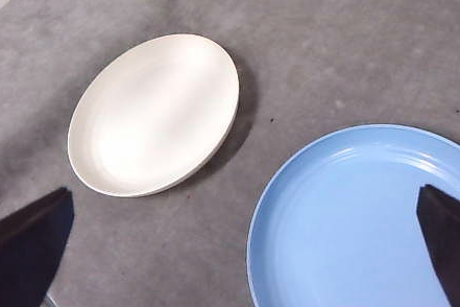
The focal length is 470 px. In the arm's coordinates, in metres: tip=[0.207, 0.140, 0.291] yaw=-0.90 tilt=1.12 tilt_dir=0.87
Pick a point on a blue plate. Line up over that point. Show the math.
Blue plate: pixel (379, 241)
Spot straight below the gripper: below the image
Error right in the image ≈ 0.007 m
Error up in the image ≈ 0.090 m
Image right, in the arm's axes = (cos(yaw), sin(yaw)) = (cos(-0.90), sin(-0.90)) = (0.622, -0.783)
Image up, in the arm's axes = (-sin(yaw), cos(yaw)) = (0.783, 0.622)
Move = error right × image right + error up × image up = 0.007 × (0.622, -0.783) + 0.090 × (0.783, 0.622) = (0.075, 0.050) m
New position = tip + move = (0.207, 0.140) + (0.075, 0.050) = (0.282, 0.190) m
Distance to move = √(0.075² + 0.050²) = 0.090 m
Already lined up (within 0.02 m)? 0.090 ≥ 0.02, so no
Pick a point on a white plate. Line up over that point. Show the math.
White plate: pixel (153, 115)
Spot straight below the gripper: below the image
Error right in the image ≈ -0.204 m
Error up in the image ≈ 0.258 m
Image right, in the arm's axes = (cos(yaw), sin(yaw)) = (cos(-0.90), sin(-0.90)) = (0.622, -0.783)
Image up, in the arm's axes = (-sin(yaw), cos(yaw)) = (0.783, 0.622)
Move = error right × image right + error up × image up = -0.204 × (0.622, -0.783) + 0.258 × (0.783, 0.622) = (0.075, 0.320) m
New position = tip + move = (0.207, 0.140) + (0.075, 0.320) = (0.282, 0.460) m
Distance to move = √(0.075² + 0.320²) = 0.329 m
Already lined up (within 0.02 m)? 0.329 ≥ 0.02, so no
